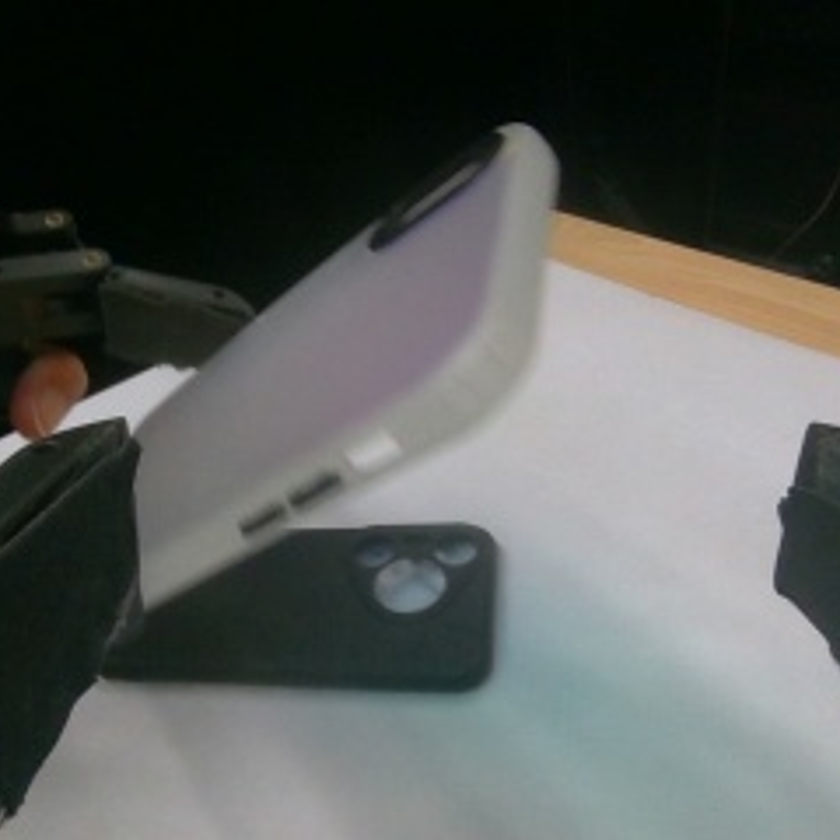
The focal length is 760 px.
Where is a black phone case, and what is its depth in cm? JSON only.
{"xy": [351, 607], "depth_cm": 30.5}
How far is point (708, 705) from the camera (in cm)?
25.6
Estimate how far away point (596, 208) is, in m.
1.545
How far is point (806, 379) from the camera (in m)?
0.380
